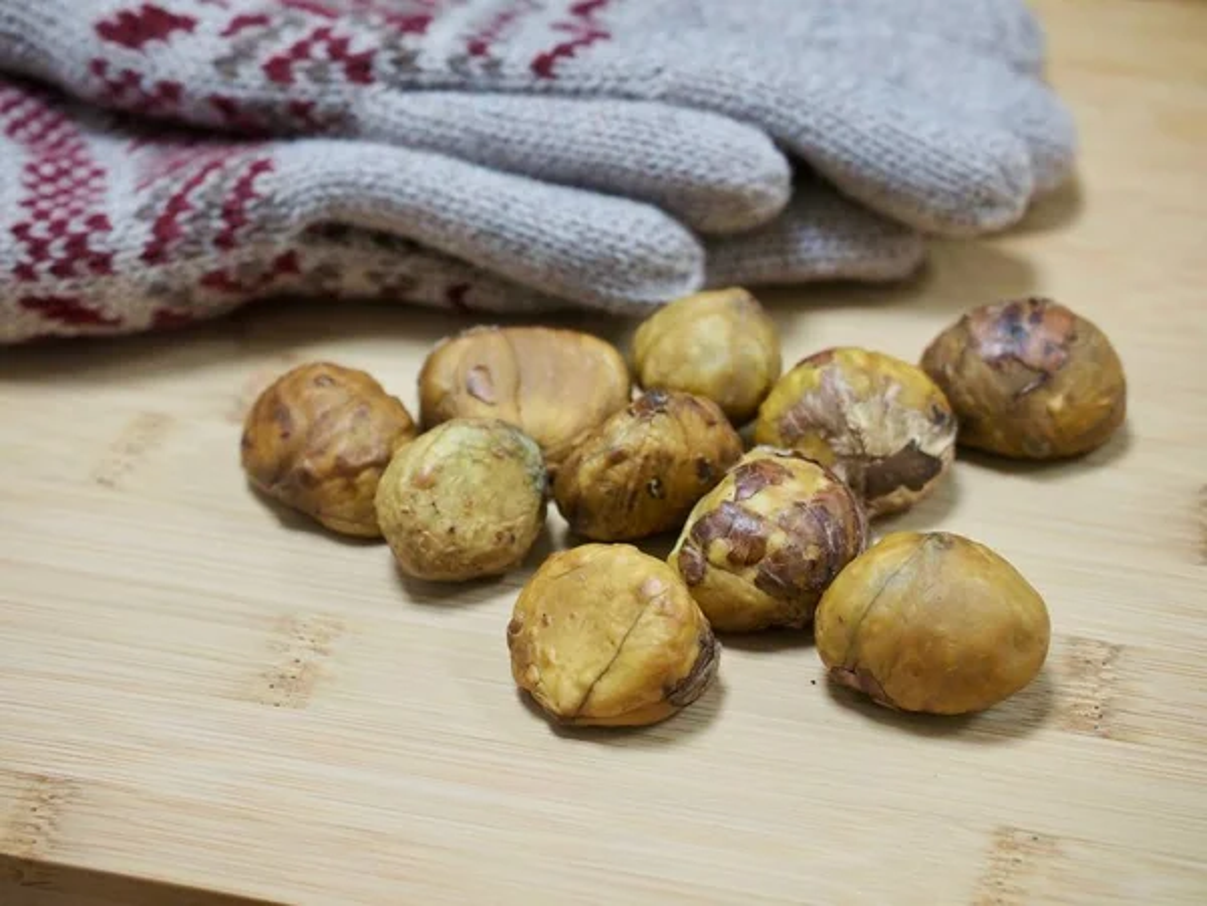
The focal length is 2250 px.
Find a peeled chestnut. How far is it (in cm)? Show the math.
Pixel: (932, 625)
Edge pixels: (817, 615), (1049, 635)
Span in the image = √((1049 − 817)² + (635 − 615)²) = 233 px
Real span ≈ 2.8 cm
Distance from the camera = focal length × real span ÷ span in the image = 2250 × 2.8 ÷ 233 = 27.0 cm
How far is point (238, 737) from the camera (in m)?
0.277
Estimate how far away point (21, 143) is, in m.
0.353
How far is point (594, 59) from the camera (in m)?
0.348
